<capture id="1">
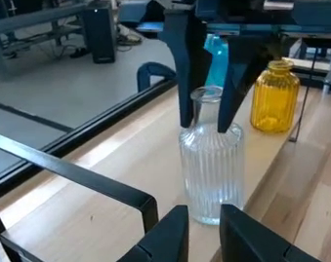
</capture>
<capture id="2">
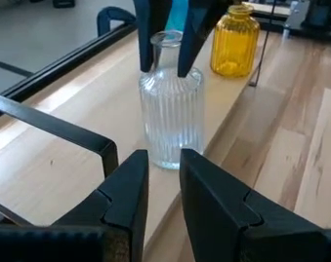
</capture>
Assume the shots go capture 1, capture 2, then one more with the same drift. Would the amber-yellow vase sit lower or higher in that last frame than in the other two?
Higher.
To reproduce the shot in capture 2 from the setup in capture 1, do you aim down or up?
Down.
